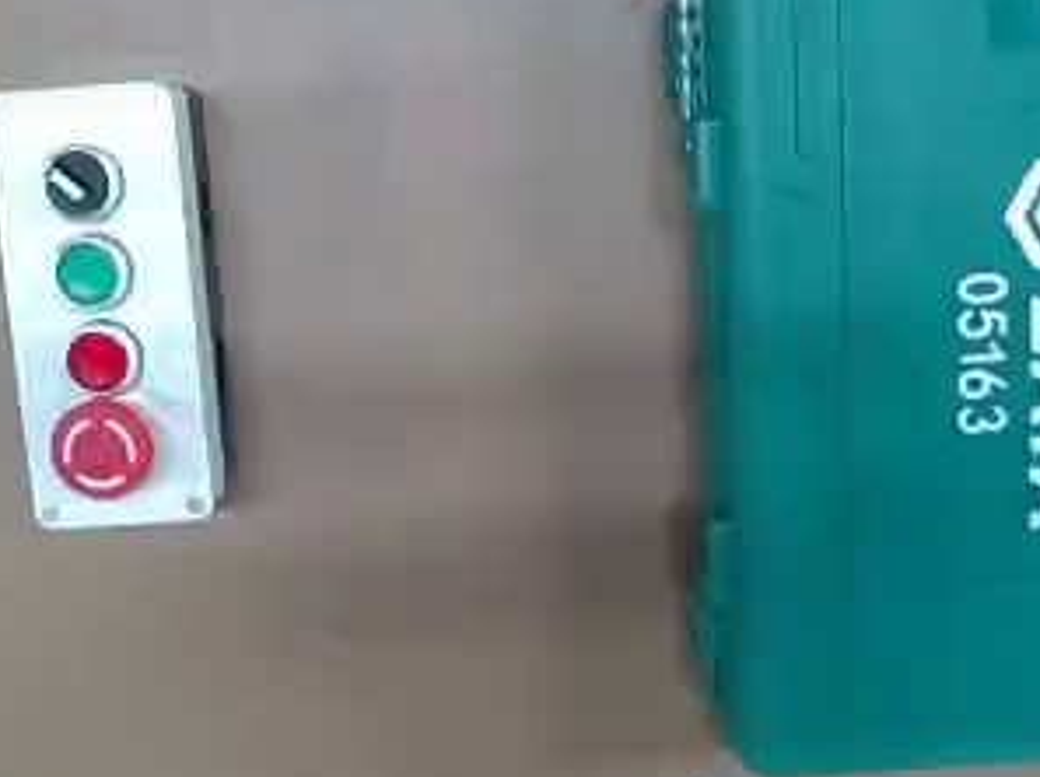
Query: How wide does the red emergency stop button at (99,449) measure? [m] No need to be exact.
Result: About 0.04 meters.
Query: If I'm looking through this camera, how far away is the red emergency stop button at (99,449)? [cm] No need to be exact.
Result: Roughly 51 centimeters from the viewpoint.
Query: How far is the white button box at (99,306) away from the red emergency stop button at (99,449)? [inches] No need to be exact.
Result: My estimate is 2 inches.
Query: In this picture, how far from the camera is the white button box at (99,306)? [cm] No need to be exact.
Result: 51 centimeters or so.
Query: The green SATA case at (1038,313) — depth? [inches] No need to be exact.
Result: Depth: 20 inches.
